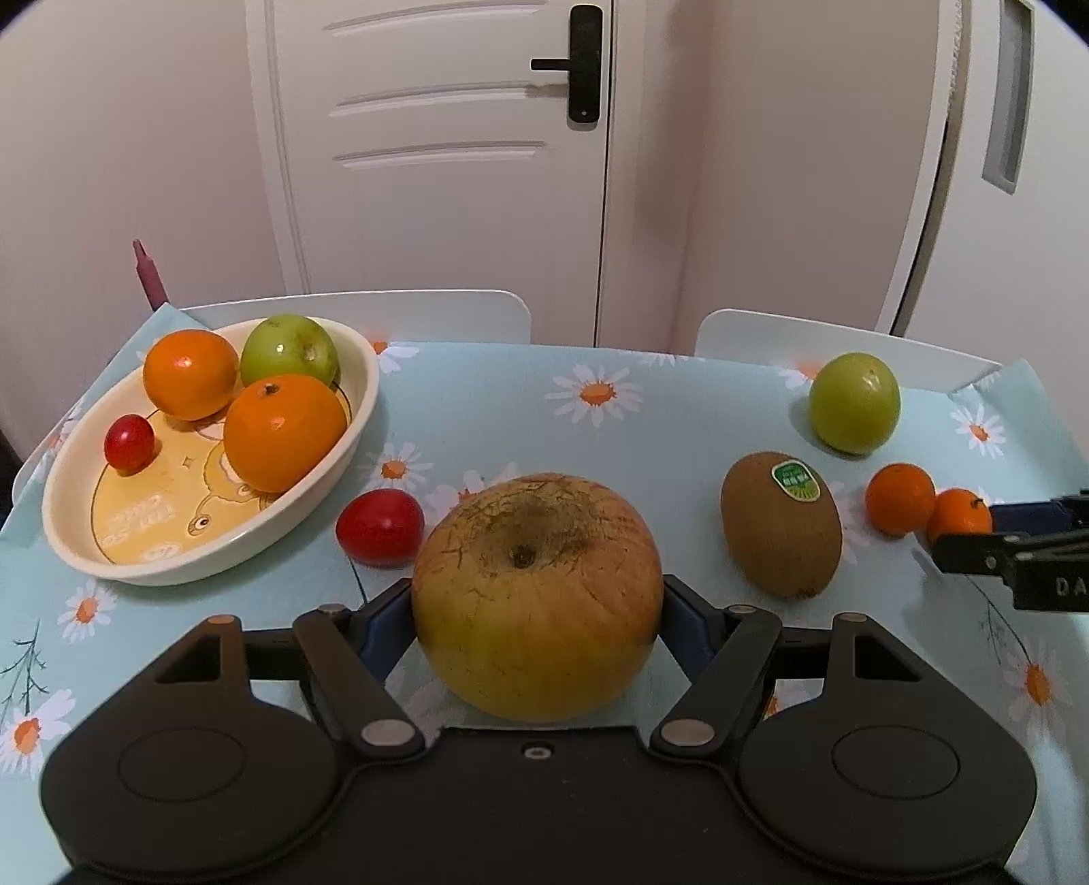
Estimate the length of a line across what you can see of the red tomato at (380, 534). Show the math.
Real span ≈ 3.0 cm
Opposite edges: (380, 489), (380, 568)
Apparent span = 568 − 489 = 79 px
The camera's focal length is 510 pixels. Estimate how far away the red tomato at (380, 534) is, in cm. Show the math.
Depth = focal length × real span / apparent span = 510 × 3.0 / 79 = 19.4 cm
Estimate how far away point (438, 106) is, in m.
0.870
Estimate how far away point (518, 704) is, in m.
0.113
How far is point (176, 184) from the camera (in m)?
0.681
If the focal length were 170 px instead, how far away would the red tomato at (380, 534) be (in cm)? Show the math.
Depth = focal length × real span / apparent span = 170 × 3.0 / 79 = 6.5 cm
